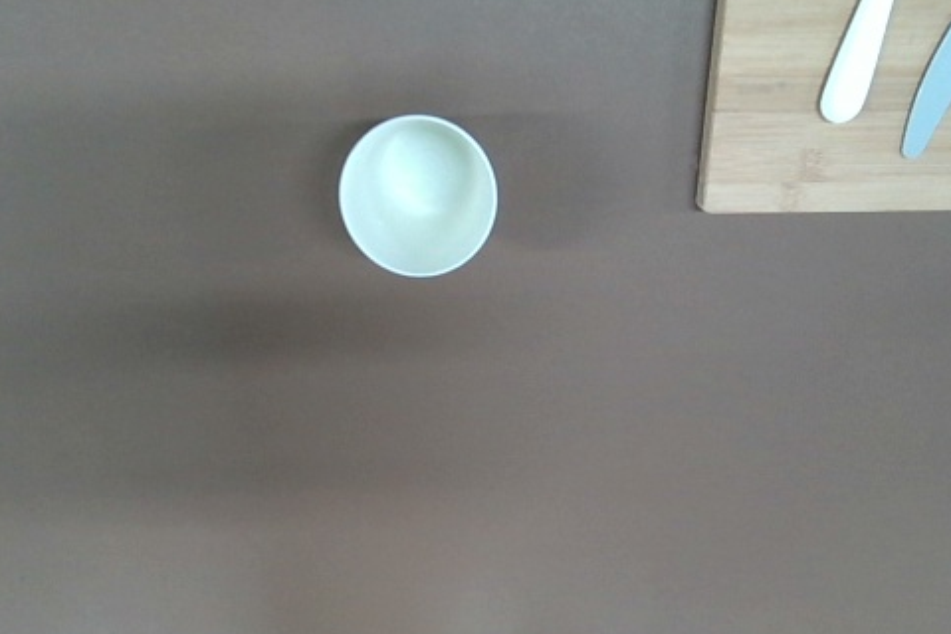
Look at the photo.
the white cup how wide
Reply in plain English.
The physical width of the white cup comes out to 7.5 cm.
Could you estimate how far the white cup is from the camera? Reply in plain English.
The camera sees the white cup at a depth of 39.2 cm.
